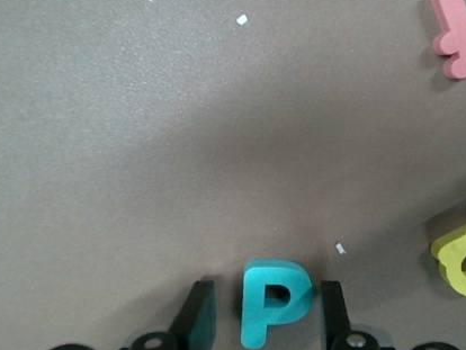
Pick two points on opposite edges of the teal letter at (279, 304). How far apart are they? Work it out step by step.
True size ≈ 2.5 cm
Edge pixels: (241, 303), (311, 305)
Size in the image = √((311 - 241)² + (305 - 303)²) = 70 px
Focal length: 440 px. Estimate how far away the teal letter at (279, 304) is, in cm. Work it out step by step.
Depth = focal length · true size / size in the image = 440 · 2.5 / 70 = 15.7 cm
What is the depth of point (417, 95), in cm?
15.8
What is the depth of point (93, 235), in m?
0.15
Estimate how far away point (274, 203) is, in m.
0.16
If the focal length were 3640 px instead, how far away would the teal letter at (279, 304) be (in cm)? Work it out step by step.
Depth = focal length · true size / size in the image = 3640 · 2.5 / 70 = 130.0 cm
